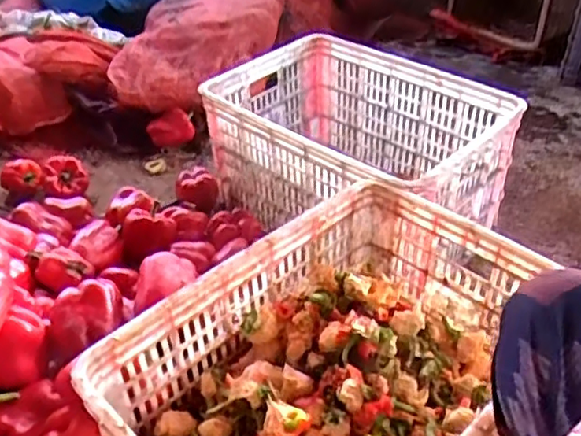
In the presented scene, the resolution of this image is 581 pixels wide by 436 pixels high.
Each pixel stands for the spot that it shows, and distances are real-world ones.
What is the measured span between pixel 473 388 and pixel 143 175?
3.023 ft

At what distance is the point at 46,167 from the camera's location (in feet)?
4.374

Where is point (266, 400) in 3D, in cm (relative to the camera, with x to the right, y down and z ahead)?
(-2.9, 21.9, 73.8)

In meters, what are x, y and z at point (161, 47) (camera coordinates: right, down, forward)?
(-0.320, -0.424, 1.529)

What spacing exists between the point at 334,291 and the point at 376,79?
1.898 feet

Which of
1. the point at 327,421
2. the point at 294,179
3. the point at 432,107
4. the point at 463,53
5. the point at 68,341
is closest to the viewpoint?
the point at 327,421

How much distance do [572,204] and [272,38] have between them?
0.900 m

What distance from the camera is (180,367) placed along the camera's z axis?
30.92 inches

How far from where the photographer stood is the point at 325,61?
1363mm

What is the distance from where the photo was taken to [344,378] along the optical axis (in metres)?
0.748

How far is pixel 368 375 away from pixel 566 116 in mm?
1164

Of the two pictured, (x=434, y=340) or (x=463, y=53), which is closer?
(x=434, y=340)

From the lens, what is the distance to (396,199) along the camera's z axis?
2.944ft

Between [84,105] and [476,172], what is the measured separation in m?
0.994

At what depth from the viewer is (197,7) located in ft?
5.260

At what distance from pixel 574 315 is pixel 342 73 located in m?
0.971

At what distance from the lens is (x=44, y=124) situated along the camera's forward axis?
1.582m

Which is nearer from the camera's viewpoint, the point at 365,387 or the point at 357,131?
the point at 365,387

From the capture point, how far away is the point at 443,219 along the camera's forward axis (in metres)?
0.851

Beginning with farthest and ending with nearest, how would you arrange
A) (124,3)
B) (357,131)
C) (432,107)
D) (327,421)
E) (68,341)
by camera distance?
(124,3), (357,131), (432,107), (68,341), (327,421)

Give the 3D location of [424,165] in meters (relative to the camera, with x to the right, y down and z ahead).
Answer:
(0.292, -0.114, 1.336)

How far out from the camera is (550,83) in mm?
1791

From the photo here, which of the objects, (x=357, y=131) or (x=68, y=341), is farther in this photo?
(x=357, y=131)
